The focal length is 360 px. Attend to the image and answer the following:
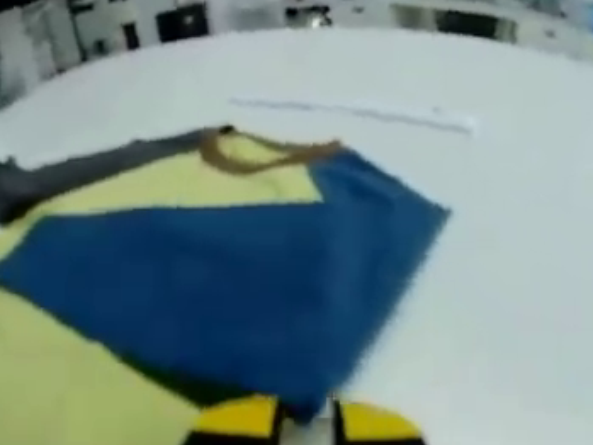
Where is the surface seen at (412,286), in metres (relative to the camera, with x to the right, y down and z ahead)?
(0.057, 0.032, 0.169)

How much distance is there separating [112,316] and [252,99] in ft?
1.083

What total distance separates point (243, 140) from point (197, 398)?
236 mm

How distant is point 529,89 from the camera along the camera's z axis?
0.393 metres

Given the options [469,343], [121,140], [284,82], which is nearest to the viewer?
[469,343]

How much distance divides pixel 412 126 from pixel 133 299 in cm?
27.6

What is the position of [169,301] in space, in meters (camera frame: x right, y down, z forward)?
(-0.066, 0.041, 0.174)

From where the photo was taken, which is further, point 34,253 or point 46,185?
point 46,185

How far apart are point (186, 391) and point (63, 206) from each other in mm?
240

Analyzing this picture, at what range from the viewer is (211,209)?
0.237 metres

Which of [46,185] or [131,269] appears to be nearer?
[131,269]

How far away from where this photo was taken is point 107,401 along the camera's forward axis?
133 millimetres

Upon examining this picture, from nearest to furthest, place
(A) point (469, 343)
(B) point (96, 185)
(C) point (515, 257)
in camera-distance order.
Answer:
1. (A) point (469, 343)
2. (C) point (515, 257)
3. (B) point (96, 185)

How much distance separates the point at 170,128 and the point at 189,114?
40 millimetres

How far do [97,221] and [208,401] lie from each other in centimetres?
18.3

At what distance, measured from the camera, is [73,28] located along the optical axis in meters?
4.332

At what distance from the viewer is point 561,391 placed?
0.108m

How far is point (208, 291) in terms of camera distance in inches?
6.94

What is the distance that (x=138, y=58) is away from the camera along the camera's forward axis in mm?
1019

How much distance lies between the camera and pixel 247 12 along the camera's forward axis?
2.450m

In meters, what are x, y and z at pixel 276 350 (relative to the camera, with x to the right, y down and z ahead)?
(-0.009, 0.054, 0.144)

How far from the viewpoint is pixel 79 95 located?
2.394 feet
